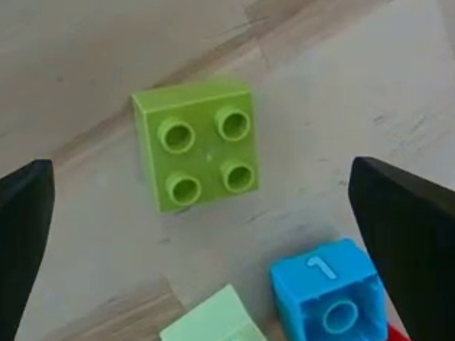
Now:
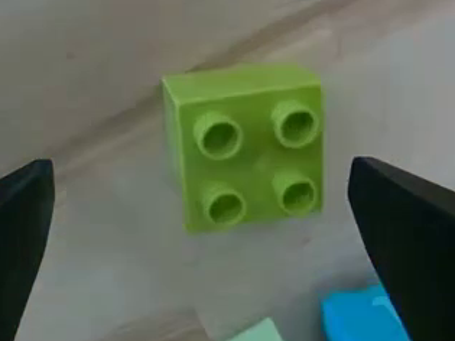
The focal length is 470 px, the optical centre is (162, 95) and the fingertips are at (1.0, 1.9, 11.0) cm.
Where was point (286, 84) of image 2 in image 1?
[226, 93]
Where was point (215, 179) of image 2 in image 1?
[176, 168]
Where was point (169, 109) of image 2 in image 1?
[138, 117]
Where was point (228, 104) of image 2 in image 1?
[183, 111]
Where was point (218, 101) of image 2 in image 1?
[175, 109]
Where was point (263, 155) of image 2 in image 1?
[211, 148]
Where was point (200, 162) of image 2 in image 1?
[163, 156]
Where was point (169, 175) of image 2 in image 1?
[140, 168]
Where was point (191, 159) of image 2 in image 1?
[157, 155]
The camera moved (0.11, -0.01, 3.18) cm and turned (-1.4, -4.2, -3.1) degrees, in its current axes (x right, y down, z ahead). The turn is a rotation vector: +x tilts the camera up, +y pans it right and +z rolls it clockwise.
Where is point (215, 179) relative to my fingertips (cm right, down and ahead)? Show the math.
Same point in image 1: (176, 168)
Lens distortion: small
Without the rotation = (176, 168) rotated by (1.4, 4.2, 3.1) degrees = (207, 158)
Parallax in y = 158 − 179 = -21 px
Pixels from centre = 158 − 95 = 63 px
Depth = (focal length × move down − pixels from centre × move ahead) / parallax = (470 × (-0.01) − 63 × 3.18) / (-21) = (-4.7 − 200.34) / (-21) = -205.04 / (-21) = 9.8 cm
Right of the camera = (x − centre x) × depth / focal length = (215 − 162) × 9.8 / 470 = 1.1 cm
Down from the camera = (y − centre y) × depth / focal length = (179 − 95) × 9.8 / 470 = 1.8 cm
Offset = (right, down, depth) − fingertips = (1.1, 1.8, 9.8) − (1.0, 1.9, 11.0) = (0.1, -0.1, -1.2) cm
Would closing now pinch that exact spot? yes
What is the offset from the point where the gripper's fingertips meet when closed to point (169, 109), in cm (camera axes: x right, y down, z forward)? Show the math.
Same point in image 1: (138, 117)
Lens distortion: small
Without the rotation = (138, 117) rotated by (1.4, 4.2, 3.1) degrees = (172, 105)
Parallax in y = 105 − 109 = -4 px, too small to triangulate
Depth ≈ 10.5 cm
Right of the camera = (x − centre x) × depth / focal length = (169 − 162) × 10.5 / 470 = 0.2 cm
Down from the camera = (y − centre y) × depth / focal length = (109 − 95) × 10.5 / 470 = 0.3 cm
Offset = (right, down, depth) − fingertips = (0.2, 0.3, 10.5) − (1.0, 1.9, 11.0) = (-0.8, -1.6, -0.5) cm
Would closing now pinch that exact spot? maybe
